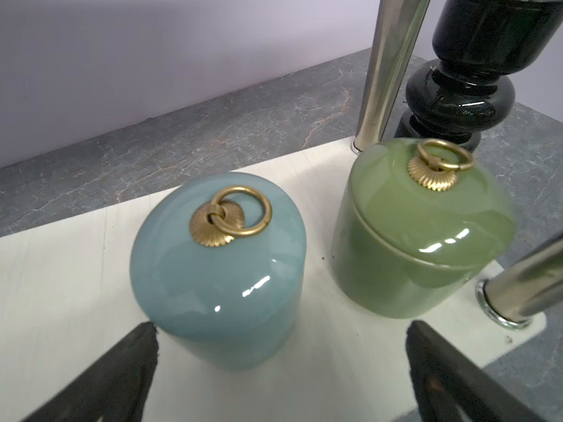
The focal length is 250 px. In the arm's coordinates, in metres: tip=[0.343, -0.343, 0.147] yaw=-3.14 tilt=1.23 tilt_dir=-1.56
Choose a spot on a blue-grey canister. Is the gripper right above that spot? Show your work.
Blue-grey canister: at (216, 278)
Going straight down, the gripper lands at: (278, 374)
Offset right in the image ~ -0.022 m
Offset up in the image ~ 0.013 m
Image right, in the arm's axes = (cos(yaw), sin(yaw)) = (cos(-3.14), sin(-3.14)) = (-1.000, -0.002)
Image up, in the arm's axes = (-sin(yaw), cos(yaw)) = (0.002, -1.000)
Move = offset right * image right + offset up * image up = -0.022 * (-1.000, -0.002) + 0.013 * (0.002, -1.000) = (0.022, -0.013) m
New position = tip + move = (0.343, -0.343) + (0.022, -0.013) = (0.365, -0.356) m
Distance to move = sqrt(0.022**2 + (-0.013)**2) = 0.026 m
Lined up (within 0.02 m)? 0.026 >= 0.02, so no
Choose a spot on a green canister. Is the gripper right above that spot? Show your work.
Green canister: at (416, 239)
Going straight down, the gripper lands at: (278, 374)
Offset right in the image ~ 0.059 m
Offset up in the image ~ 0.032 m
Image right, in the arm's axes = (cos(yaw), sin(yaw)) = (cos(-3.14), sin(-3.14)) = (-1.000, -0.002)
Image up, in the arm's axes = (-sin(yaw), cos(yaw)) = (0.002, -1.000)
Move = offset right * image right + offset up * image up = 0.059 * (-1.000, -0.002) + 0.032 * (0.002, -1.000) = (-0.059, -0.032) m
New position = tip + move = (0.343, -0.343) + (-0.059, -0.032) = (0.284, -0.375) m
Distance to move = sqrt((-0.059)**2 + (-0.032)**2) = 0.067 m
Lined up (within 0.02 m)? 0.067 >= 0.02, so no
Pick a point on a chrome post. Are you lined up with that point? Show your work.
Chrome post: at (393, 58)
Going straight down, the gripper lands at: (278, 374)
Offset right in the image ~ 0.089 m
Offset up in the image ~ 0.175 m
Image right, in the arm's axes = (cos(yaw), sin(yaw)) = (cos(-3.14), sin(-3.14)) = (-1.000, -0.002)
Image up, in the arm's axes = (-sin(yaw), cos(yaw)) = (0.002, -1.000)
Move = offset right * image right + offset up * image up = 0.089 * (-1.000, -0.002) + 0.175 * (0.002, -1.000) = (-0.089, -0.175) m
New position = tip + move = (0.343, -0.343) + (-0.089, -0.175) = (0.254, -0.518) m
Distance to move = sqrt((-0.089)**2 + (-0.175)**2) = 0.196 m
Lined up (within 0.02 m)? 0.196 >= 0.02, so no
